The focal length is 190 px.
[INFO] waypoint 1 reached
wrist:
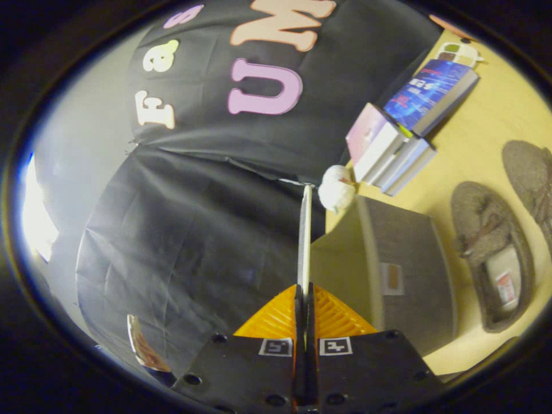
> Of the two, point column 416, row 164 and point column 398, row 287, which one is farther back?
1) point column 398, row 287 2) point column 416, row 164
2)
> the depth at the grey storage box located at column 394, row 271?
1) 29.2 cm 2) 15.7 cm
2)
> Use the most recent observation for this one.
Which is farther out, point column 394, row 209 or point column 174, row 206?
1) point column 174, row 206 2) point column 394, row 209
1)
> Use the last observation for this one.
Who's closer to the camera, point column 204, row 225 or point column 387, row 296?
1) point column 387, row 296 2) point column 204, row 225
1)
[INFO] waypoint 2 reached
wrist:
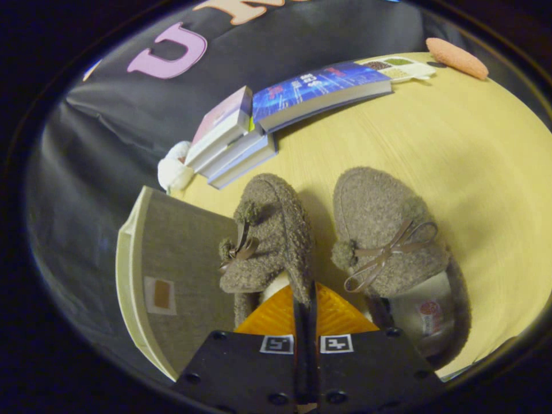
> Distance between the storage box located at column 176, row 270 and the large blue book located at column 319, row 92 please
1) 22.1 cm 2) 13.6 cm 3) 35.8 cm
3)
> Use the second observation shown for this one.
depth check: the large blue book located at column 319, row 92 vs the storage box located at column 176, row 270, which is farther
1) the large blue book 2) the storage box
1)
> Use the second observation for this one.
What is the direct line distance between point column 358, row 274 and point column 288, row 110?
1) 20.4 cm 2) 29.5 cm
2)
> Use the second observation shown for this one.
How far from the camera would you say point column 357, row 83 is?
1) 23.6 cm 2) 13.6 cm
1)
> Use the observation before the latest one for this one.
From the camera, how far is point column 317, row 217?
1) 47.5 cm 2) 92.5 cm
2)
